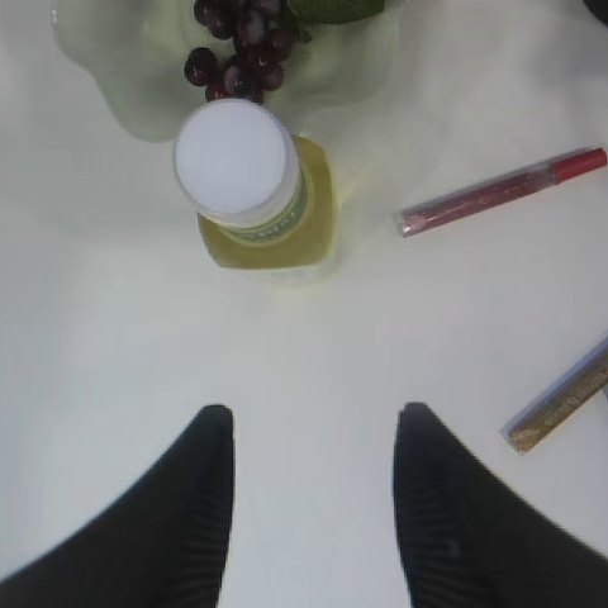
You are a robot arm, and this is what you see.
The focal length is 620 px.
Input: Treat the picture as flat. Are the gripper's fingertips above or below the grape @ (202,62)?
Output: below
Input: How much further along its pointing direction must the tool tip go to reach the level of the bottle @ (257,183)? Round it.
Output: about 10 centimetres
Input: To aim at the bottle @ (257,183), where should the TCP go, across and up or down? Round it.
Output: 2 centimetres left and 3 centimetres up
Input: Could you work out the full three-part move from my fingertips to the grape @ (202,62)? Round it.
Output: 7 centimetres left, 6 centimetres up and 30 centimetres forward
